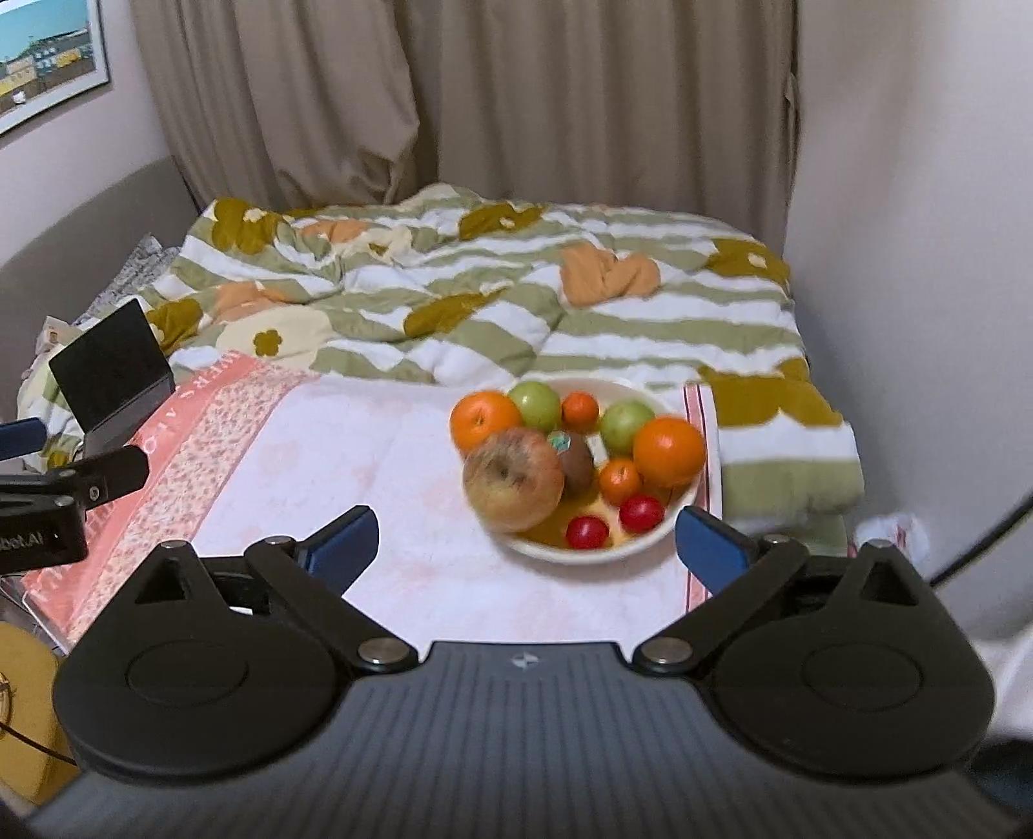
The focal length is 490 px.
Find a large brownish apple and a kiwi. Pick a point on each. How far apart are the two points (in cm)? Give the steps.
Large brownish apple: at (512, 477), depth ~ 32.0 cm
Kiwi: at (576, 460), depth ~ 38.1 cm
Gap across the image ~ 4.9 cm
Depth gap = 38.1 - 32.0 = 6.1 cm
Distance = sqrt(gap across the image**2 + depth gap**2) = sqrt(4.9**2 + 6.1**2) = 7.8 cm
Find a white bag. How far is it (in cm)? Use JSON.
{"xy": [893, 528], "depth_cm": 58.4}
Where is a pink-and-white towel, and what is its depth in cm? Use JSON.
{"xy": [362, 465], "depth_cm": 44.6}
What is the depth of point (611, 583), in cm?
34.3
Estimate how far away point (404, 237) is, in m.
1.204
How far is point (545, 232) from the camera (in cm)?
117.9
